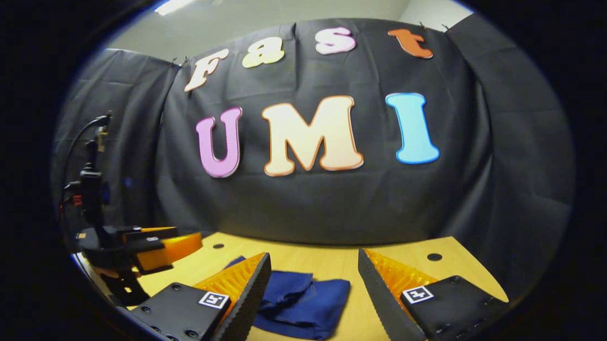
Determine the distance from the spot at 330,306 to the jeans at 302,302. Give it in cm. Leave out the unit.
6.2
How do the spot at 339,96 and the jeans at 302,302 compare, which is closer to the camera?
jeans at 302,302
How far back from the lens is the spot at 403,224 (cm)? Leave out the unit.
55.1
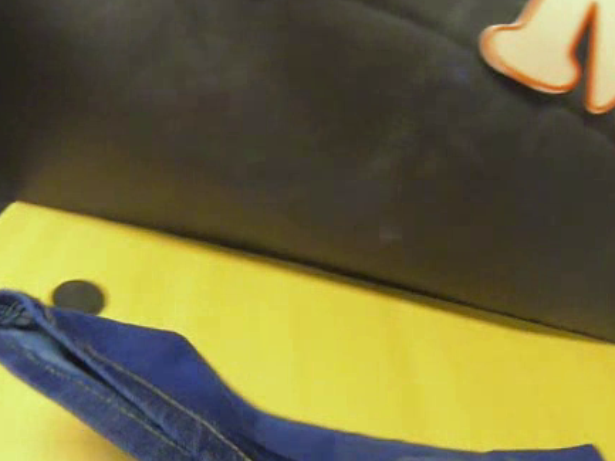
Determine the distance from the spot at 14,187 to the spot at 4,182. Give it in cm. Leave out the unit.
1.4
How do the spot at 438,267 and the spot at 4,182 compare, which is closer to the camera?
spot at 4,182
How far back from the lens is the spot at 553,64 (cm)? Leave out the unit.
35.2
